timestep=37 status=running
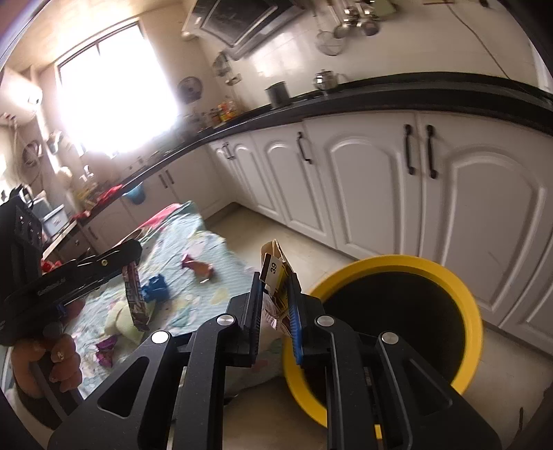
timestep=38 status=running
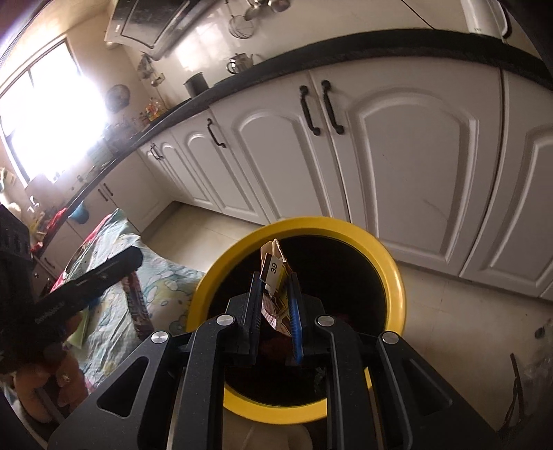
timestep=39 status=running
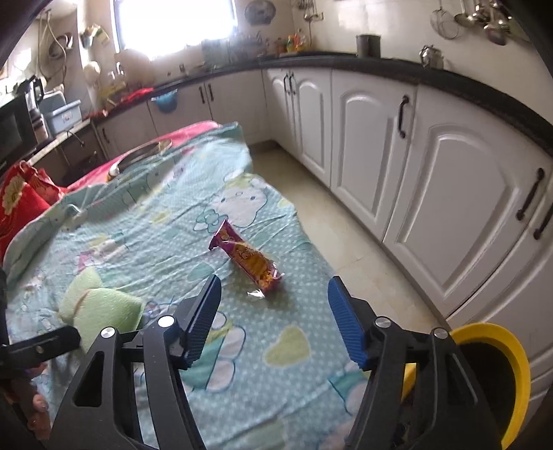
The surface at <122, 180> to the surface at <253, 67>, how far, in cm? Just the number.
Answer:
132.2
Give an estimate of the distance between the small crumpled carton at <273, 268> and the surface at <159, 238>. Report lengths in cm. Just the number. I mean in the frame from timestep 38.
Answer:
172.9
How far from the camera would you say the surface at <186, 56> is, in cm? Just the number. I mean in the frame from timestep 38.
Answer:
107.9
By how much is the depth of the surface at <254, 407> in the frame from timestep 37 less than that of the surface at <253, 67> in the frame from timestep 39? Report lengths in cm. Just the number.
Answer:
96.2
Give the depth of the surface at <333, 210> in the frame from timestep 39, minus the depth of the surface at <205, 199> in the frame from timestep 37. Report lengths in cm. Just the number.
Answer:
-69.6
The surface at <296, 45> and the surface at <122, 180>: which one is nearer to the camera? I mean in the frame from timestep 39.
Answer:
surface at <122, 180>
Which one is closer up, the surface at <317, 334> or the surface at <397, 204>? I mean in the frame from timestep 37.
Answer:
surface at <317, 334>
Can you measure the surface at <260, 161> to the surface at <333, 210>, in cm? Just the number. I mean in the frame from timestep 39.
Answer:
74.8
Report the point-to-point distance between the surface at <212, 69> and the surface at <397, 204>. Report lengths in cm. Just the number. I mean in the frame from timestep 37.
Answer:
233.6
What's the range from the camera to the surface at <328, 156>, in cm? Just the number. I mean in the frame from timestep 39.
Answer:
93.7
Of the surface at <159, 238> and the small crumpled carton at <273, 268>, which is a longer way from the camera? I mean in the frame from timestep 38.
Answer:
surface at <159, 238>
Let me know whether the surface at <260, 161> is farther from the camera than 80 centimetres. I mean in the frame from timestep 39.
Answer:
Yes.
